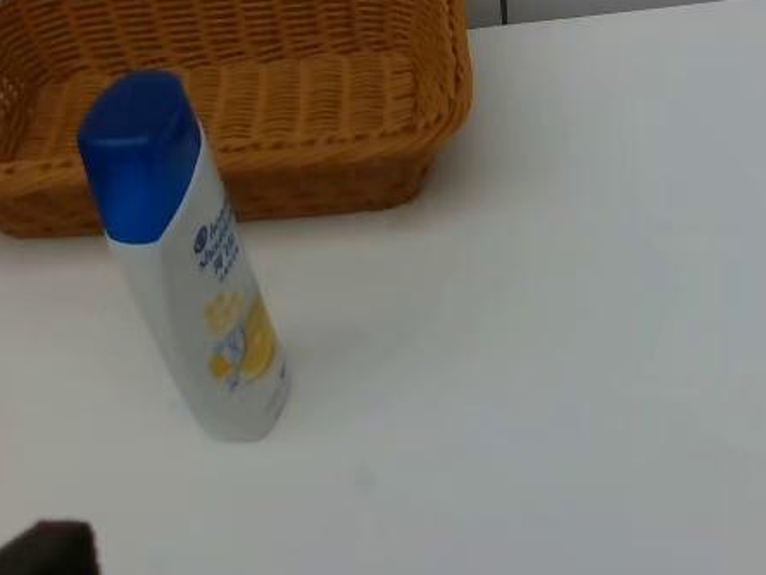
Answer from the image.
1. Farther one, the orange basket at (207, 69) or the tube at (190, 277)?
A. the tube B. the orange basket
B.
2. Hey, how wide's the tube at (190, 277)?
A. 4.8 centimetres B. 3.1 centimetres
A.
